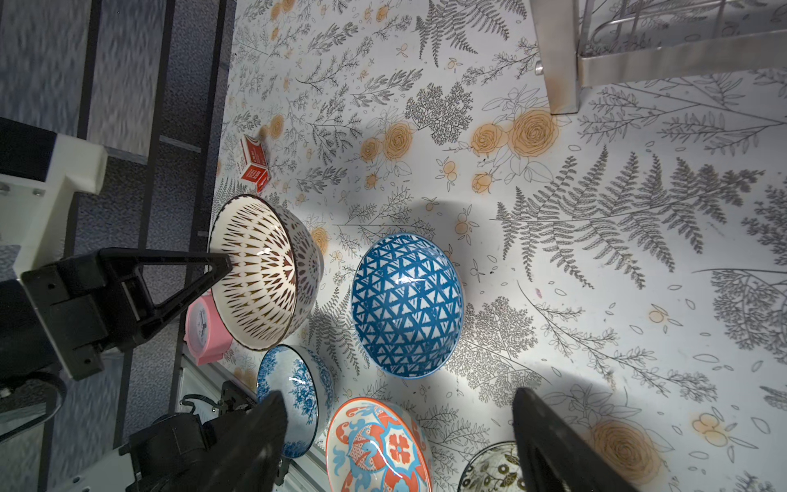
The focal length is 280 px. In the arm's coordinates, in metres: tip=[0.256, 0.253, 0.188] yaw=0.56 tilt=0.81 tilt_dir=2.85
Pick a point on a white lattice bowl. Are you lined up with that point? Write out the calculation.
White lattice bowl: at (266, 294)
Going straight down, the gripper lands at: (514, 330)
Gap right in the image ~ -0.191 m
Gap up in the image ~ 0.027 m
Image right, in the arm's axes = (cos(yaw), sin(yaw)) = (cos(0.56), sin(0.56)) = (0.847, 0.531)
Image up, in the arm's axes = (-sin(yaw), cos(yaw)) = (-0.531, 0.847)
Move = gap right * image right + gap up * image up = -0.191 * (0.847, 0.531) + 0.027 * (-0.531, 0.847) = (-0.176, -0.079) m
Goal = tip + move = (0.256, 0.253) + (-0.176, -0.079) = (0.080, 0.174) m
Distance to move = sqrt((-0.176)**2 + (-0.079)**2) = 0.193 m
Lined up (within 0.02 m)? 0.193 >= 0.02, so no
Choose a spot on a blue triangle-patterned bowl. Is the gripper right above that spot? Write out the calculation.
Blue triangle-patterned bowl: at (408, 299)
Going straight down, the gripper lands at: (514, 330)
Gap right in the image ~ -0.101 m
Gap up in the image ~ 0.022 m
Image right, in the arm's axes = (cos(yaw), sin(yaw)) = (cos(0.56), sin(0.56)) = (0.847, 0.531)
Image up, in the arm's axes = (-sin(yaw), cos(yaw)) = (-0.531, 0.847)
Move = gap right * image right + gap up * image up = -0.101 * (0.847, 0.531) + 0.022 * (-0.531, 0.847) = (-0.097, -0.035) m
Goal = tip + move = (0.256, 0.253) + (-0.097, -0.035) = (0.159, 0.218) m
Distance to move = sqrt((-0.097)**2 + (-0.035)**2) = 0.103 m
Lined up (within 0.02 m)? 0.103 >= 0.02, so no
